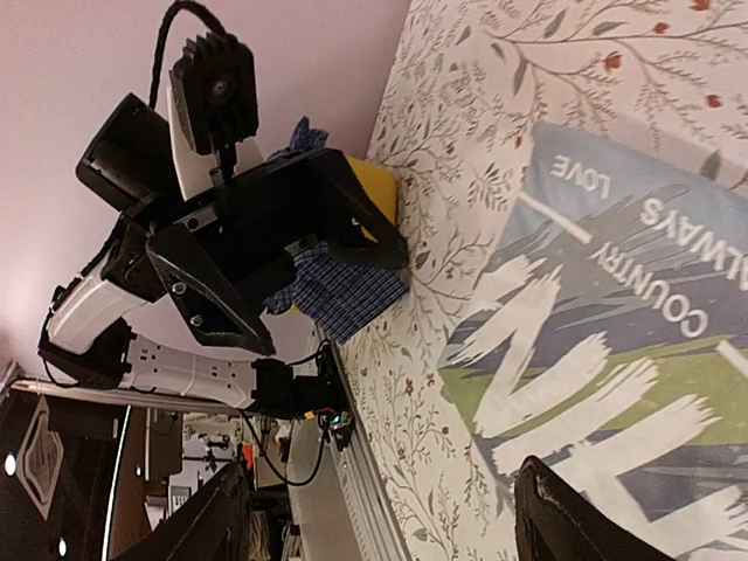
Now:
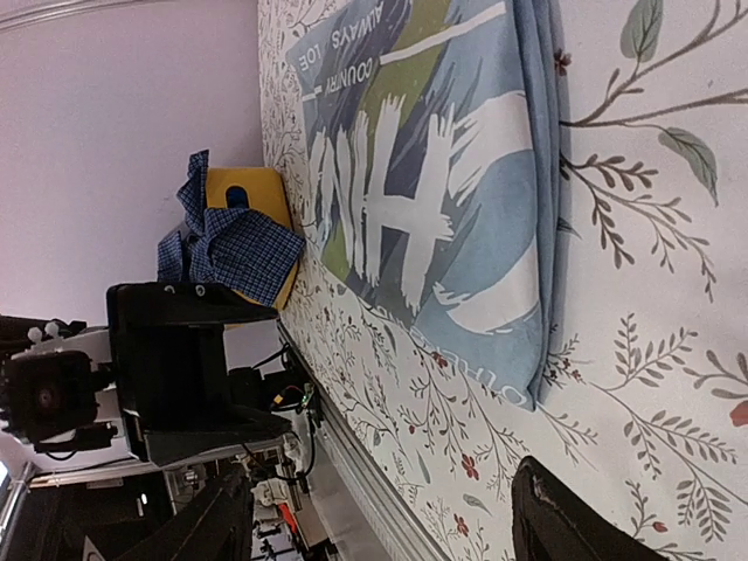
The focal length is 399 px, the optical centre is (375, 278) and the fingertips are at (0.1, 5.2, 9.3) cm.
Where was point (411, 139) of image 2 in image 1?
[693, 470]
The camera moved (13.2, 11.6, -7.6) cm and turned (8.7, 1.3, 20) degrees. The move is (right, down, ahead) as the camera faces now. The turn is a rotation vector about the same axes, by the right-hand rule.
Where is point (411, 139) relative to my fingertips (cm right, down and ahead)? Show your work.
In image 1: (693, 470)
Lens distortion: too large to triangulate
Estimated depth ≈ 18.6 cm
Right of the camera ≈ 1.8 cm
Down from the camera ≈ -6.8 cm
Offset = (right, down, depth) - fingertips = (1.8, -6.8, 18.6) - (0.1, 5.2, 9.3) = (1.7, -12.0, 9.3) cm
Between the fingers? no
